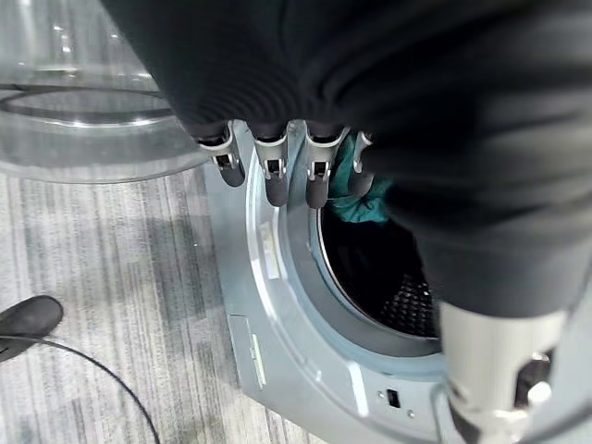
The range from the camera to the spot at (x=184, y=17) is 6.1 centimeters.
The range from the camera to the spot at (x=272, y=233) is 44.2 centimeters.
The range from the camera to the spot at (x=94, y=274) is 50.2 centimeters.
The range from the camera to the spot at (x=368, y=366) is 33.8 centimeters.
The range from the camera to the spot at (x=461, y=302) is 7.1 centimeters.
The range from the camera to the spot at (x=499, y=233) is 5.8 centimeters.
